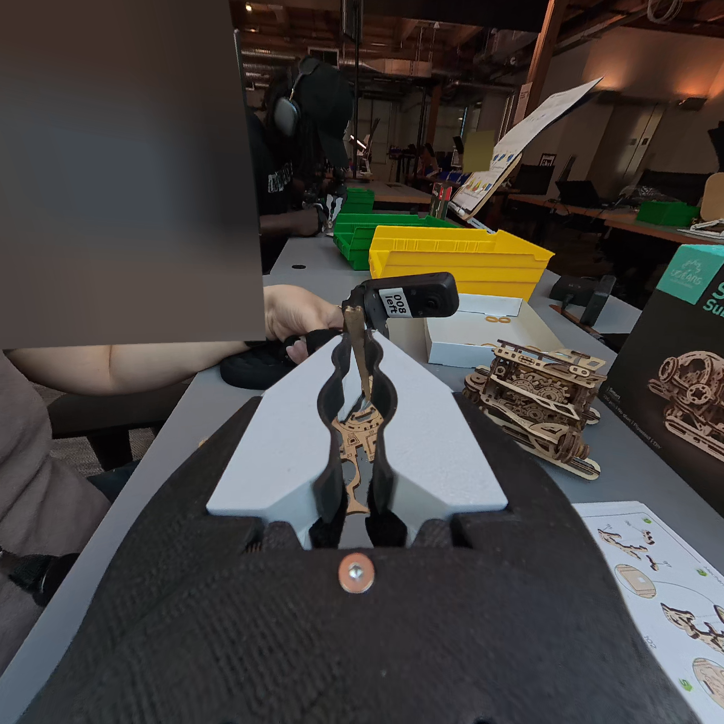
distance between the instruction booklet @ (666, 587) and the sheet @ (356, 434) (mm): 212
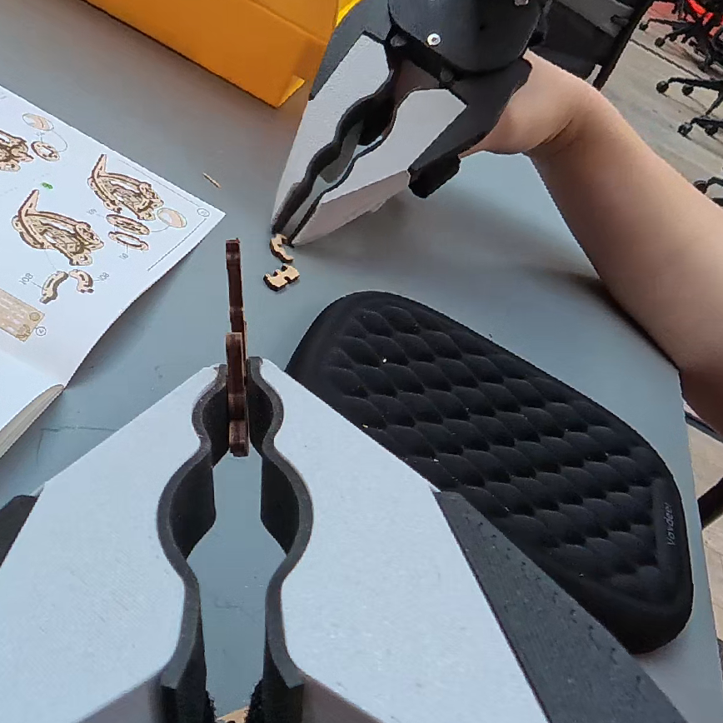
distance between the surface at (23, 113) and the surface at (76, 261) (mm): 119
